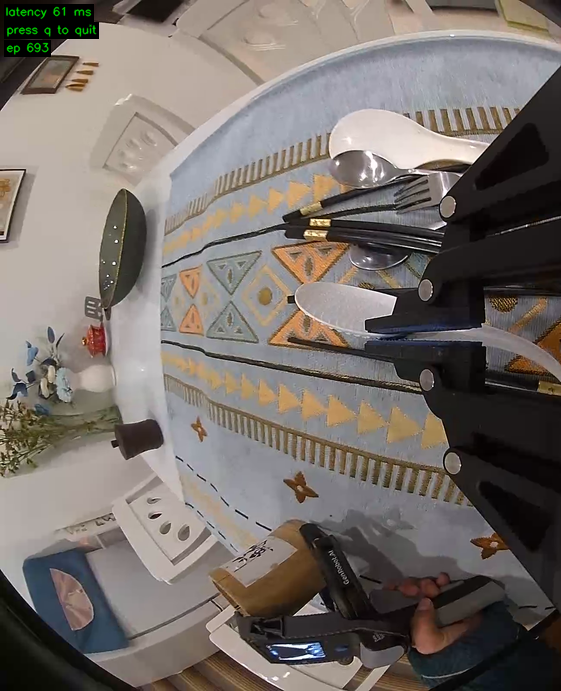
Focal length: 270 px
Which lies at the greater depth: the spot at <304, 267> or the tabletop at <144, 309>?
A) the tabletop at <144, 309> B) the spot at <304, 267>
A) the tabletop at <144, 309>
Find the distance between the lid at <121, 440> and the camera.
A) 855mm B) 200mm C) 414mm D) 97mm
C) 414mm
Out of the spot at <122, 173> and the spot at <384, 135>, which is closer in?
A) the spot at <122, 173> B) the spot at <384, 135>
B) the spot at <384, 135>
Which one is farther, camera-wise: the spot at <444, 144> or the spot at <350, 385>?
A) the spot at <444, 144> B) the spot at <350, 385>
B) the spot at <350, 385>
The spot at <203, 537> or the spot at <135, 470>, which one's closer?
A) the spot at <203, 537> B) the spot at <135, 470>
A) the spot at <203, 537>
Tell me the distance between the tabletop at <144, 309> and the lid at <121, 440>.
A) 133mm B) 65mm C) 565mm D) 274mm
D) 274mm
